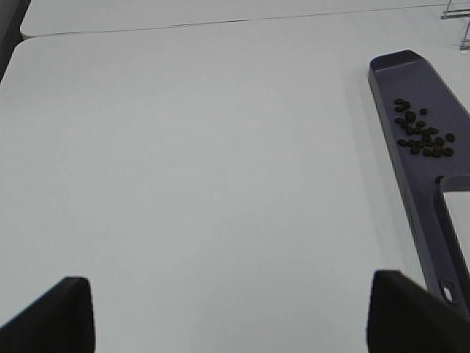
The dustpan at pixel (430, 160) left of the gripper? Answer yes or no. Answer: no
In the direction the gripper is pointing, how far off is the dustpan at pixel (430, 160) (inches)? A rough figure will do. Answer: around 14 inches
